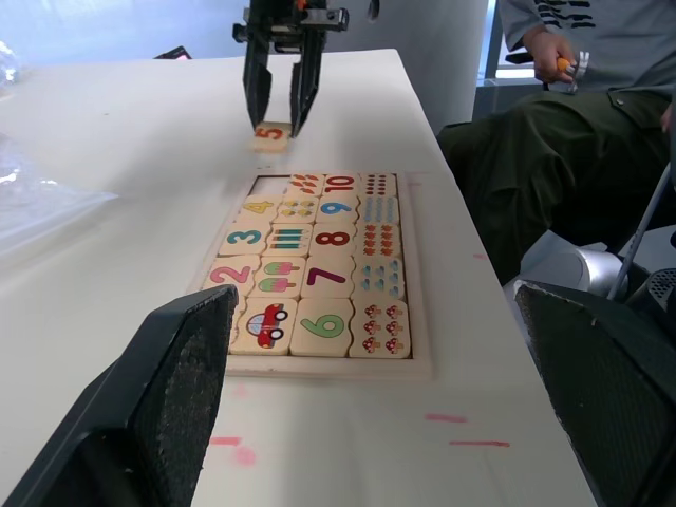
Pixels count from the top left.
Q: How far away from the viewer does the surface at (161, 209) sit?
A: approx. 307 mm
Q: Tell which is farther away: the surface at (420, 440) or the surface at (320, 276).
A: the surface at (320, 276)
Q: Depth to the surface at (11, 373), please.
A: approx. 188 mm
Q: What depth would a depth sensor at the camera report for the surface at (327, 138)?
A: approx. 400 mm
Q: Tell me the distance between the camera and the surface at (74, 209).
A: approx. 267 mm
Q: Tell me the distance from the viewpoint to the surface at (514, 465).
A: approx. 149 mm
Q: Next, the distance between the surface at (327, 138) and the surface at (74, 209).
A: approx. 225 mm
